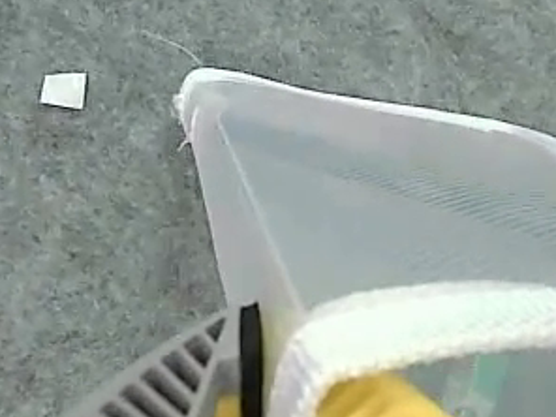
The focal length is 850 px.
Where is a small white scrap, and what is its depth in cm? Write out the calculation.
Location: (62, 91)
Edge pixels: (40, 91), (87, 91)
Span in pixels = 87 - 40 = 47 px
True span ≈ 1.6 cm
Depth = focal length · true span / span in pixels = 850 · 1.6 / 47 = 28.9 cm
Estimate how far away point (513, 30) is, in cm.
33.6
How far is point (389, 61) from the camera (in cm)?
32.4
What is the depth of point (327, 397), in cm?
11.6
